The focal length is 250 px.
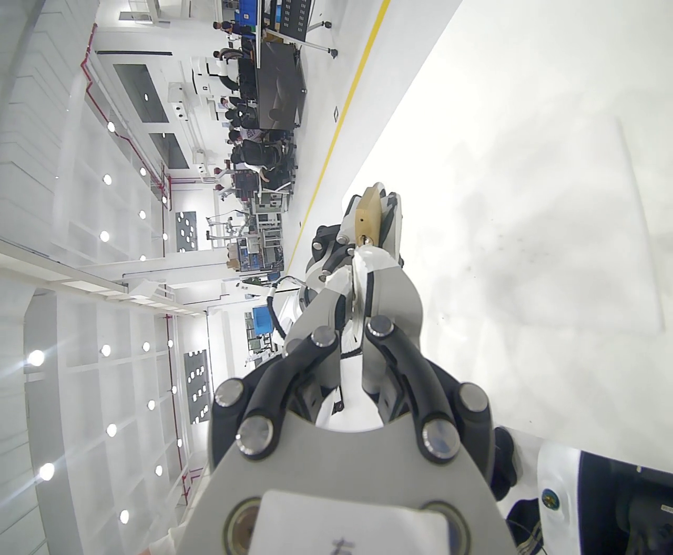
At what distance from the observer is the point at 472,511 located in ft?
0.156

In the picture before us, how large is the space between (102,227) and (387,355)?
579.3 cm

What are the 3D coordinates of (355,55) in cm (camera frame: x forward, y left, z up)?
(211.8, -12.4, 182.9)

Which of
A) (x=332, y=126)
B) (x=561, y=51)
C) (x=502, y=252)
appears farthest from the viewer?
(x=332, y=126)

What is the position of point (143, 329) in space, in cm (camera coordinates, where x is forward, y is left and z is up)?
(508.9, 416.7, -134.4)

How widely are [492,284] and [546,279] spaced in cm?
7.2

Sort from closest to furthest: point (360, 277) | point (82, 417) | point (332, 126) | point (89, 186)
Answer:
point (360, 277), point (332, 126), point (82, 417), point (89, 186)

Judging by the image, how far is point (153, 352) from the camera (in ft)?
17.233

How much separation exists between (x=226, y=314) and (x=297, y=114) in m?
4.799

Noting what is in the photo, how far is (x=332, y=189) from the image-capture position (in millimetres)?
2951

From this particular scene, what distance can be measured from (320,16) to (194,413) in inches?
305.60

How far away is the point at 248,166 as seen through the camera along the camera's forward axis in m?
4.660

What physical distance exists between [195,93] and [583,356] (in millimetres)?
6556

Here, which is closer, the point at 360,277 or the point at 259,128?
the point at 360,277

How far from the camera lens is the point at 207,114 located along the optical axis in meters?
5.181

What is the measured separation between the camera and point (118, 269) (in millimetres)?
4160

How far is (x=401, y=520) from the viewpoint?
0.046 m

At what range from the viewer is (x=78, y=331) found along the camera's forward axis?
11.312 ft

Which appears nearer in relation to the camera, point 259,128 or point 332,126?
point 332,126

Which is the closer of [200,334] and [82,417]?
[82,417]

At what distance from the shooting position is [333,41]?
2525mm

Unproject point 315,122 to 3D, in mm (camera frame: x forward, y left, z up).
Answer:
(3361, 334, 1936)

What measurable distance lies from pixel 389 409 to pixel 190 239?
7297 mm
